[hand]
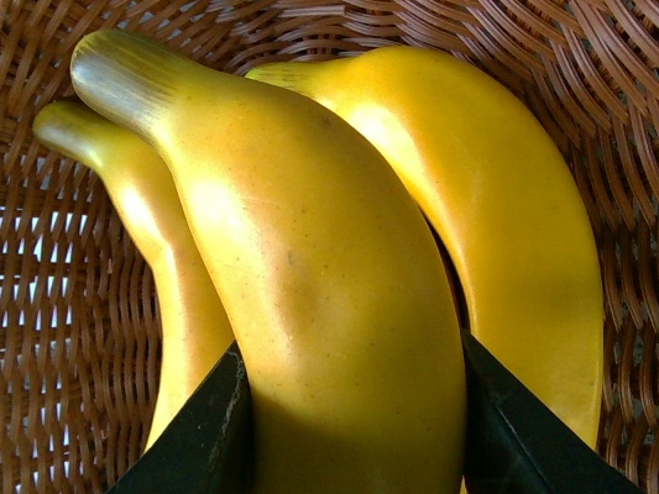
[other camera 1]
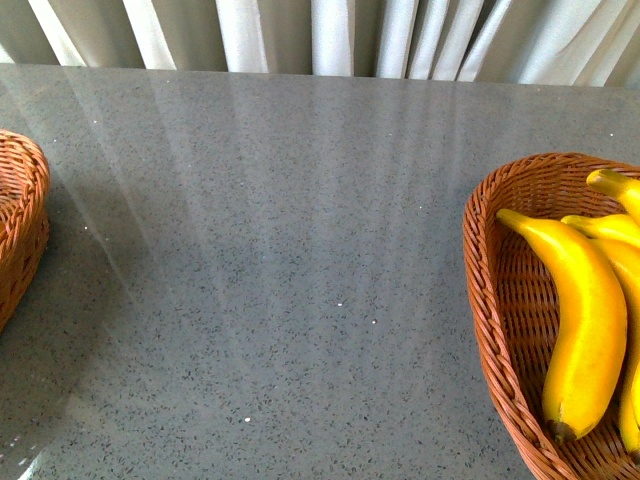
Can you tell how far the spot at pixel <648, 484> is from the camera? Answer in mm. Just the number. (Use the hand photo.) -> 129
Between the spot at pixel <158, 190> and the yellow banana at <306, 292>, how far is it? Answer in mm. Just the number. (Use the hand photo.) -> 81
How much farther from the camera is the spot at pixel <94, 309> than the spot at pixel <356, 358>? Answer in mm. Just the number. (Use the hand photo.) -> 115
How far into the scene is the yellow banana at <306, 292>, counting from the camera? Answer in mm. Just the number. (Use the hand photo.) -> 74
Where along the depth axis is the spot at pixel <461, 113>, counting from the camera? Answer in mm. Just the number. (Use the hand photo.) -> 123
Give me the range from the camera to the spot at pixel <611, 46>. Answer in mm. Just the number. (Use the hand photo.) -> 115
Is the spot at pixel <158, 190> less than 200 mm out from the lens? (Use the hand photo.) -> Yes
